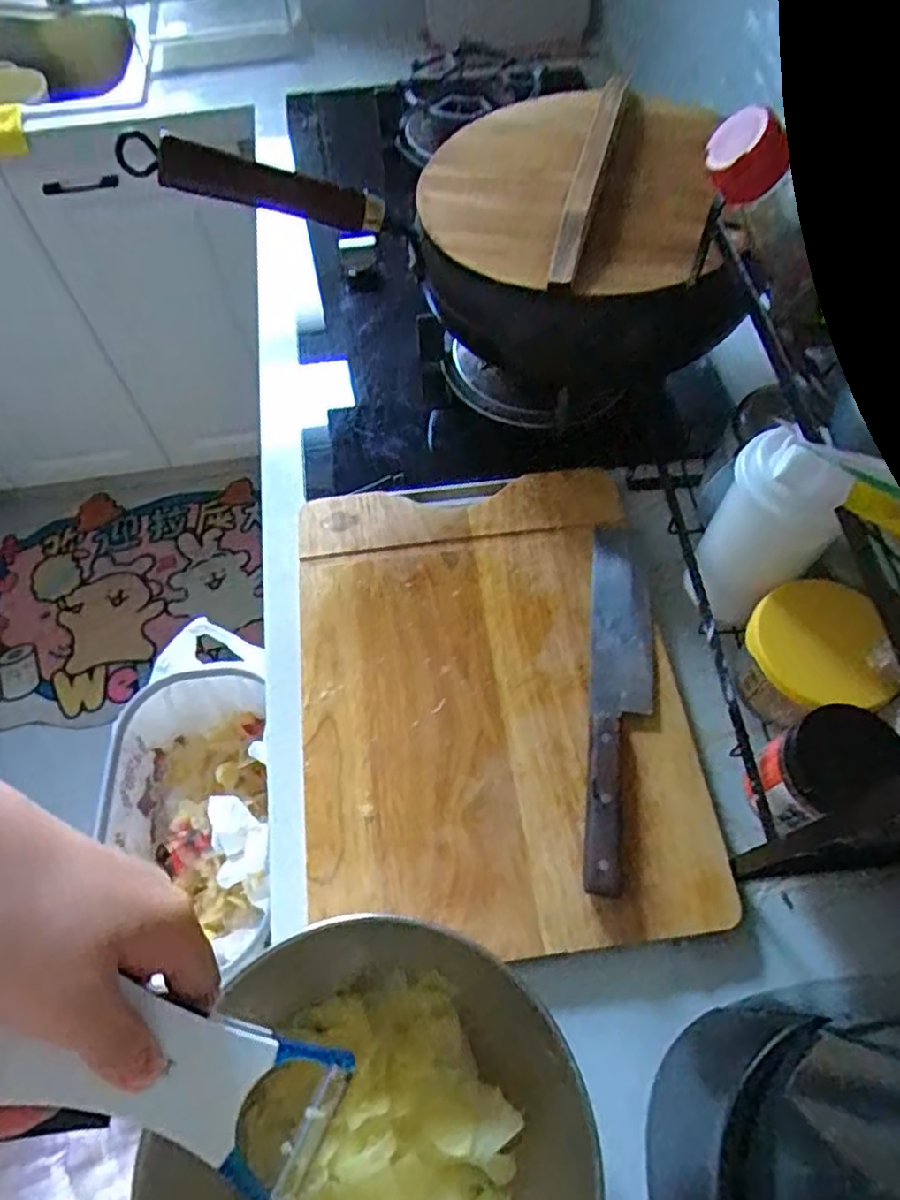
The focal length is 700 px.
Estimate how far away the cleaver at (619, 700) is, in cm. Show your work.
Opposite edges: (626, 527), (616, 897)
Physical span ~ 27.4 cm
Apparent span = sqrt((626 - 616)**2 + (897 - 527)**2) = 370 px
Depth = focal length * physical span / apparent span = 700 * 27.4 / 370 = 51.8 cm
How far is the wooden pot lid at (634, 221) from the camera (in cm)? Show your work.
Opposite edges: (415, 192), (715, 192)
Physical span ~ 23.1 cm
Apparent span = 715 - 415 = 300 px
Depth = focal length * physical span / apparent span = 700 * 23.1 / 300 = 53.9 cm
